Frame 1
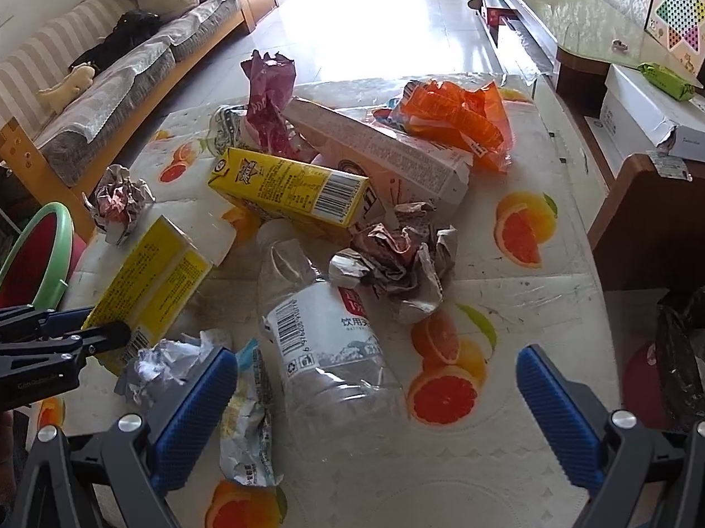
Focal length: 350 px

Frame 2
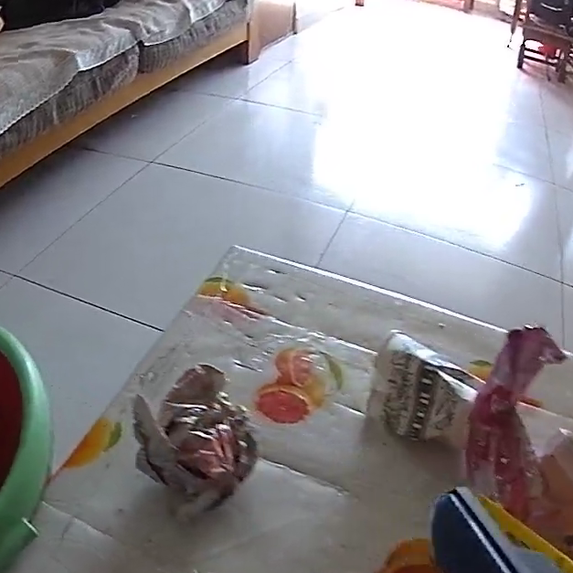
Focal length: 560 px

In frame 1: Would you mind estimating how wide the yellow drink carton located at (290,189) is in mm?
I'd estimate 39mm.
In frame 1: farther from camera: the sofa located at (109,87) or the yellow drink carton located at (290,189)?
I'd go with the sofa.
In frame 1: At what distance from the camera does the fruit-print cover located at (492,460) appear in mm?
The fruit-print cover located at (492,460) sits about 163mm away.
